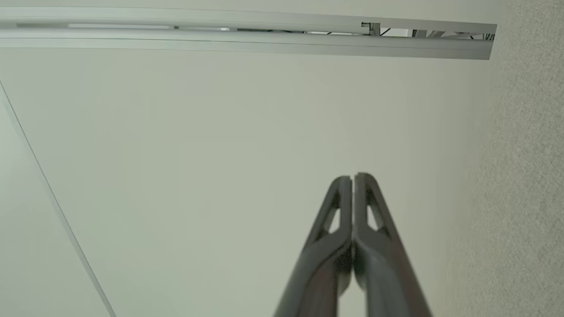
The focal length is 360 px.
What's the range from the camera to the point at [430, 265]? A rough figure will do.

Roughly 0.88m.

How far is the point at [424, 121] from where the picture was taken? A rough figure will do.

Roughly 0.68m.

Estimate the distance between the camera and the point at [221, 85]. A rough figure will do.

Roughly 0.71m.

Compute the depth of the point at [468, 70] in camera coordinates. A rough figure will do.

Roughly 0.61m.

Quick one: depth of the point at [228, 262]? A rough figure will do.

Roughly 0.97m.

At what distance from the camera does the point at [514, 64] appear? A rough figure will do.

Roughly 0.28m.

Depth reading at the point at [111, 143]? A rough figure will do.

Roughly 0.82m.

how far apart the point at [514, 64] and the point at [424, 121]
A rough figure will do.

Roughly 0.41m.

